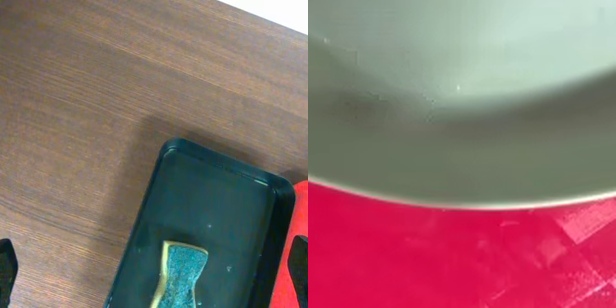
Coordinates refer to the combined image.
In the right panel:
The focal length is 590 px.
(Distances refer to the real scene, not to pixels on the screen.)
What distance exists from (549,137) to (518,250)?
3.1cm

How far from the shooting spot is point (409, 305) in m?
0.147

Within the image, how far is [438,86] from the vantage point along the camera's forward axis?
0.130m

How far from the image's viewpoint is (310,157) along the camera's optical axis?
0.116 m

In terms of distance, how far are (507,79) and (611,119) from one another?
0.022 m

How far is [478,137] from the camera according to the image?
0.128m

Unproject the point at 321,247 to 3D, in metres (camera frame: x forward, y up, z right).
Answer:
(0.142, -0.023, -0.034)

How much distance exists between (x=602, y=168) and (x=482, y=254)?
0.038 metres

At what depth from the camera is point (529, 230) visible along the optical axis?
14.2 centimetres

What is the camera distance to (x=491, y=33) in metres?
0.128

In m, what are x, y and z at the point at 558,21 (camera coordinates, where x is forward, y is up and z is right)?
(0.127, 0.026, 0.018)

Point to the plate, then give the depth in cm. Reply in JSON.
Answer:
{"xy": [478, 17], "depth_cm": 12.7}

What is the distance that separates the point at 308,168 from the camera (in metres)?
0.114

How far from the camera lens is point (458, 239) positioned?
14.2cm

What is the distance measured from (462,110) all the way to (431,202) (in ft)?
0.078
